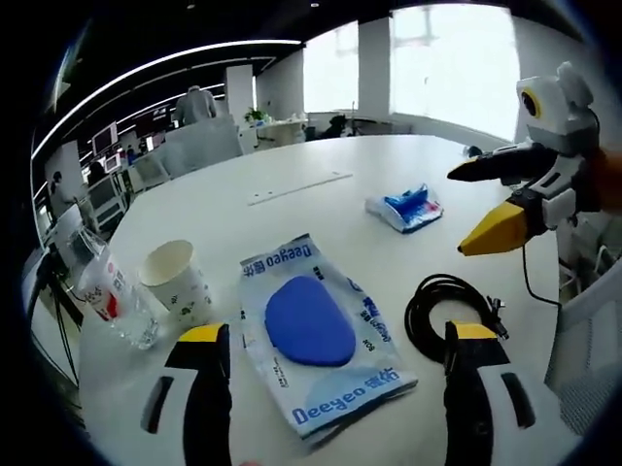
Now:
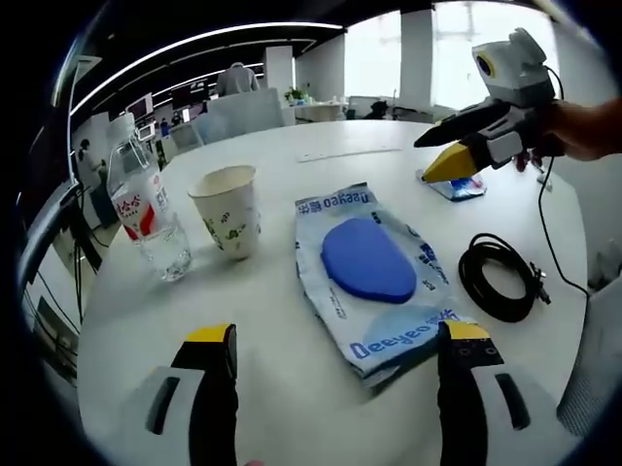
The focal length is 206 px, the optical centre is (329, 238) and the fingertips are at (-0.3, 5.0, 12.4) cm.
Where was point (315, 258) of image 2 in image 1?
[260, 326]
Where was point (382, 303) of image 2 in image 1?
[322, 368]
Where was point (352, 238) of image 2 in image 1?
[294, 301]
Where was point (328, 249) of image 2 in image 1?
[271, 318]
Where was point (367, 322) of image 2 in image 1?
[308, 389]
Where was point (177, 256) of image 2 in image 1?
[145, 326]
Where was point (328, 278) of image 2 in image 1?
[273, 346]
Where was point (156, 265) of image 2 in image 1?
[129, 338]
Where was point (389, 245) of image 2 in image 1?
[330, 304]
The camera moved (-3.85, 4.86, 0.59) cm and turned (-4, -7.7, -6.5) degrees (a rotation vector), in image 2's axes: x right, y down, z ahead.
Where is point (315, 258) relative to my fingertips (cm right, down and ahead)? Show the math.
Match in image 1: (260, 326)
Lens distortion: too large to triangulate
Estimated depth ≈ 18.9 cm
Right of the camera = (x - centre x) · depth / focal length = (315 - 329) · 18.9 / 206 = -1.3 cm
Down from the camera = (y - centre y) · depth / focal length = (258 - 238) · 18.9 / 206 = 1.8 cm
From the fingertips = (right, down, depth) - fingertips = (-1.3, 1.8, 18.9) - (-0.3, 5.0, 12.4) = (-1.0, -3.2, 6.5) cm
Would the fingertips close on that exact spot? no
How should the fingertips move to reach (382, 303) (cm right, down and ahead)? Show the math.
Match in image 1: (322, 368)
Lens distortion: too large to triangulate
Estimated depth ≈ 15.3 cm
Right of the camera ≈ 4.1 cm
Down from the camera ≈ 5.1 cm
From the fingertips = (right, down, depth) - fingertips = (4.1, 5.1, 15.3) - (-0.3, 5.0, 12.4) = (4.4, 0.1, 2.9) cm
Would the fingertips close on that exact spot? no
